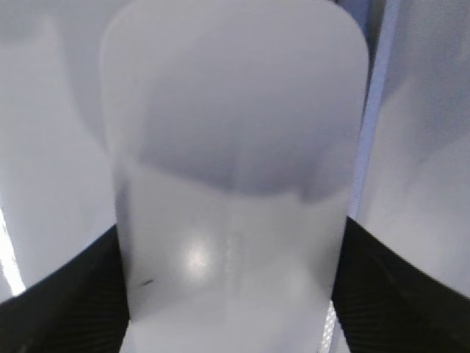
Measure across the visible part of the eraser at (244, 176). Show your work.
Real span: about 6.1 cm
Endpoints: (114, 176), (352, 176)
Span in pixels = 352 - 114 = 238 px
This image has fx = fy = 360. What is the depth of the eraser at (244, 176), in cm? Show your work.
Depth = focal length * real span / span in pixels = 360 * 6.1 / 238 = 9.2 cm
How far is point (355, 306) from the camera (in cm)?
9.6
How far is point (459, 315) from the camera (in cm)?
6.8
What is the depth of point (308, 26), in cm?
7.9
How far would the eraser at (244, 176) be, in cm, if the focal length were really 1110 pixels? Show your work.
Depth = focal length * real span / span in pixels = 1110 * 6.1 / 238 = 28.4 cm
